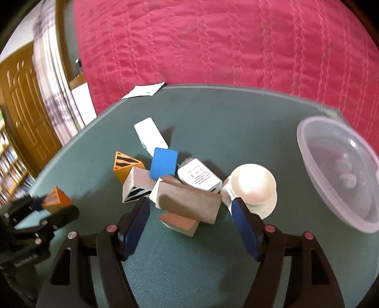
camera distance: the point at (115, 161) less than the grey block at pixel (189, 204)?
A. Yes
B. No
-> B. No
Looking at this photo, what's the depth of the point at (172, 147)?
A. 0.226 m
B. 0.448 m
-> A. 0.226 m
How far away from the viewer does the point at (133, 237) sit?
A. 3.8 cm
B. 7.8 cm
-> B. 7.8 cm
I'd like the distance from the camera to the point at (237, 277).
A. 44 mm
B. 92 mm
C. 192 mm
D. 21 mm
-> B. 92 mm
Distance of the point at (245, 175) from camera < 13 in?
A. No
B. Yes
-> B. Yes
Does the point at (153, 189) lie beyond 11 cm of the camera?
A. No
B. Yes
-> B. Yes
